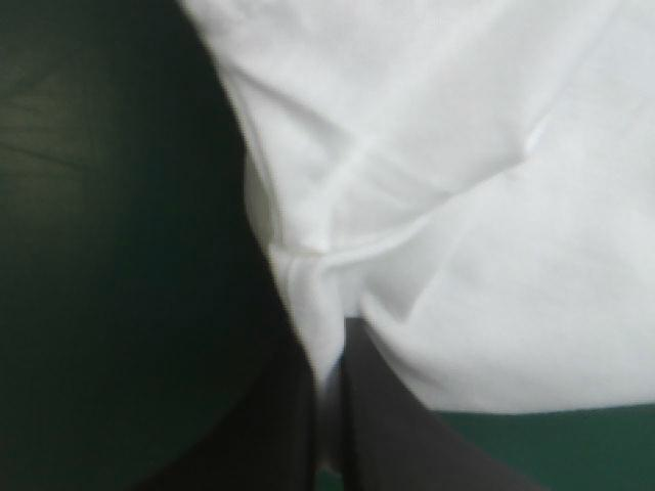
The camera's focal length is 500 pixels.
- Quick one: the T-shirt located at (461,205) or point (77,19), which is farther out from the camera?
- The T-shirt located at (461,205)
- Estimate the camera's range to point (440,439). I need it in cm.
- 6.9 centimeters
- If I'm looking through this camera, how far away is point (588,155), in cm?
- 11.8 centimeters
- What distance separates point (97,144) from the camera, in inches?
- 4.0 inches
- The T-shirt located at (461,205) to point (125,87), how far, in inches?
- 2.9 inches
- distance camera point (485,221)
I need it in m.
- 0.119 meters
